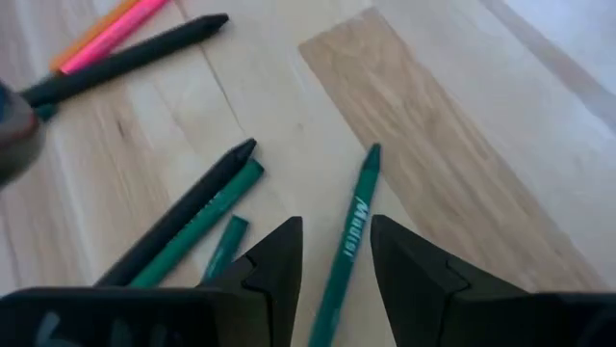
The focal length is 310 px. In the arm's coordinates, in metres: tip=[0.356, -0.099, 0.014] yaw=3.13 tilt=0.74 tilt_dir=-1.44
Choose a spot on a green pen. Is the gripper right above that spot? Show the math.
Green pen: pixel (364, 182)
Spot straight below the gripper: (341, 238)
Offset right in the picture ≈ 0.011 m
Offset up in the picture ≈ 0.022 m
Picture right, in the arm's axes = (cos(yaw), sin(yaw)) = (cos(3.13), sin(3.13)) = (-1.000, 0.012)
Picture up, in the arm's axes = (-sin(yaw), cos(yaw)) = (-0.012, -1.000)
Move = offset right · picture right + offset up · picture up = 0.011 · (-1.000, 0.012) + 0.022 · (-0.012, -1.000) = (-0.011, -0.022) m
New position = tip + move = (0.356, -0.099) + (-0.011, -0.022) = (0.345, -0.121) m
Length of the move = √((-0.011)² + (-0.022)²) = 0.025 m
Lined up (within 0.02 m)? 0.025 ≥ 0.02, so no
